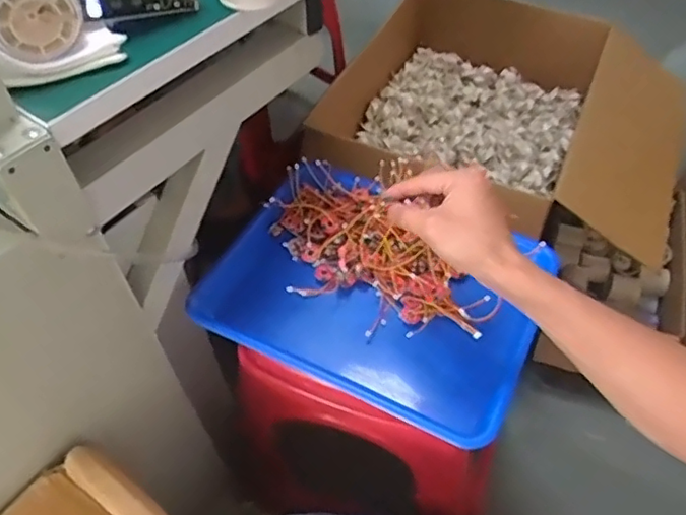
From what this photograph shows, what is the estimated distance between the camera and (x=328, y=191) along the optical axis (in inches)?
28.71

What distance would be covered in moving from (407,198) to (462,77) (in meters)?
0.870

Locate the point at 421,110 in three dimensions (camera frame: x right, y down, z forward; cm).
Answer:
(16.5, -31.0, 125.1)

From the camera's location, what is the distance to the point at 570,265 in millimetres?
1125

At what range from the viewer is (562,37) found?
1.249m

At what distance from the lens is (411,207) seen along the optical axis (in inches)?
20.08

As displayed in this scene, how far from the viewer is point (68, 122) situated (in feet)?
1.367

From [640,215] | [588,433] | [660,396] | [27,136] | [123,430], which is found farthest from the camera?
[640,215]

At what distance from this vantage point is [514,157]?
3.710ft

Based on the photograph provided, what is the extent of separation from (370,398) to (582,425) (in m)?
0.618

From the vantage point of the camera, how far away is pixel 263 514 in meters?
0.933

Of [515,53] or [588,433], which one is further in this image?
[515,53]

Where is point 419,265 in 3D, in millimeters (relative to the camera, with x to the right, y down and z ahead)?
(84, 9, 658)

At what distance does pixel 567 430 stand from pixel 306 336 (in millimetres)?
626

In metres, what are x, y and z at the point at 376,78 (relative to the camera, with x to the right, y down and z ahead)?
(0.072, -0.382, 1.274)

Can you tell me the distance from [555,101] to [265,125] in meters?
0.615

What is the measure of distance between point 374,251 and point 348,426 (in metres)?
0.187

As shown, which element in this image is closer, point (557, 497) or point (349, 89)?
point (557, 497)

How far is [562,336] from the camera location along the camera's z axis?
480 millimetres

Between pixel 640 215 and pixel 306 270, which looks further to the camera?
pixel 640 215

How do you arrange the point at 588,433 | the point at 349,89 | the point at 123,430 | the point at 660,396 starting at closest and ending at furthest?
the point at 660,396 → the point at 123,430 → the point at 588,433 → the point at 349,89

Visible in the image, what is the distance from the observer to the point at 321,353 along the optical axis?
2.060 feet

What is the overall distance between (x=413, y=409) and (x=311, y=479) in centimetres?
36.0
